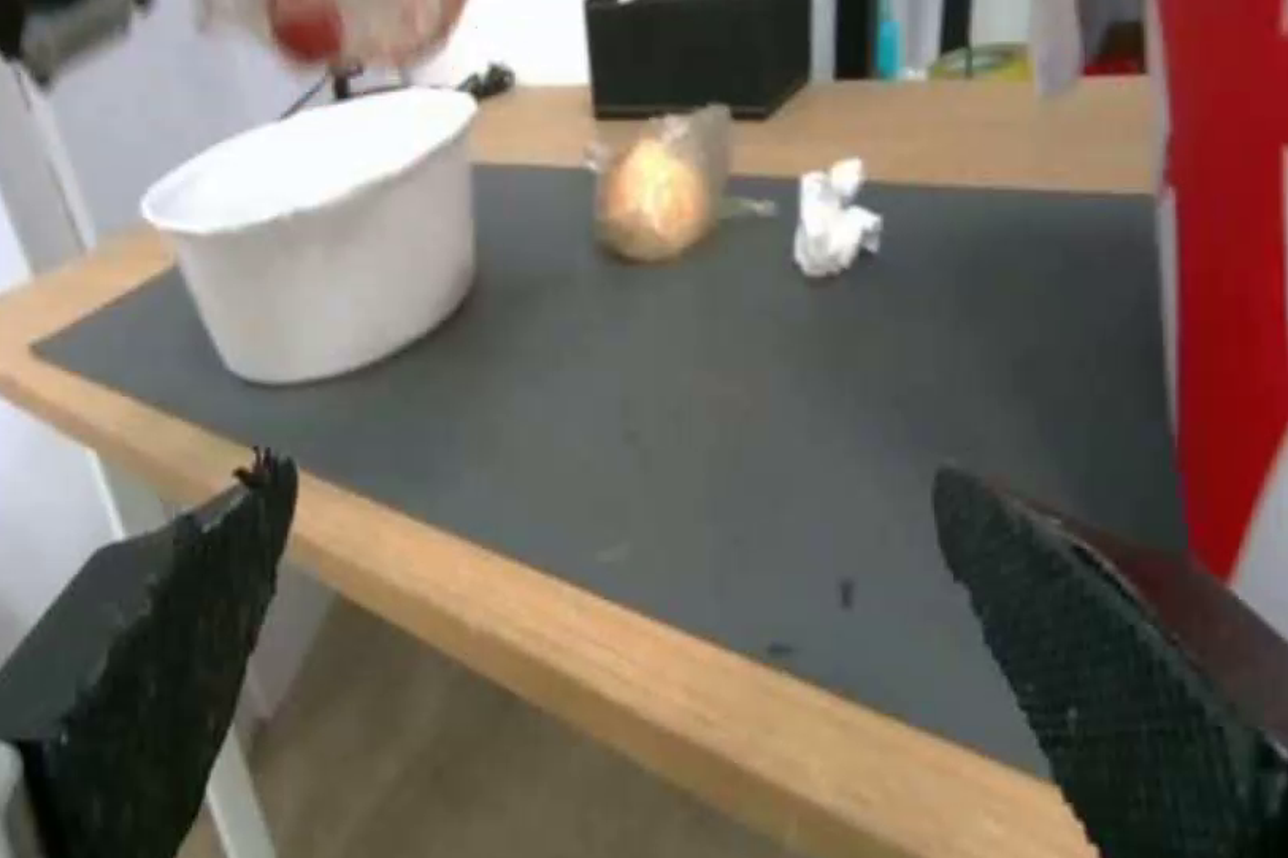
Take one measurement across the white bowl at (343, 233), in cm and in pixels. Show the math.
True span ≈ 18.6 cm
Edge pixels: (193, 291), (470, 185)
Span in the image = sqrt((470 - 193)^2 + (291 - 185)^2) = 297 px
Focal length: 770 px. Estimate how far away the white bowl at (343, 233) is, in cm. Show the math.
Distance from the camera = focal length * true span / span in the image = 770 * 18.6 / 297 = 48.2 cm
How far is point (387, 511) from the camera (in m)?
0.40
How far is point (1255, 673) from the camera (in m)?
0.08
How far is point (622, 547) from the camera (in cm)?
34.5
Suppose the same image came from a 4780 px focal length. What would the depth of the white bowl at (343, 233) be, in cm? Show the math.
Distance from the camera = focal length * true span / span in the image = 4780 * 18.6 / 297 = 299.4 cm
